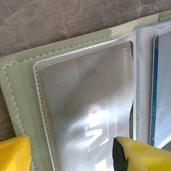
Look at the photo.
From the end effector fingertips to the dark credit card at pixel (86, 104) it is 0.022m.
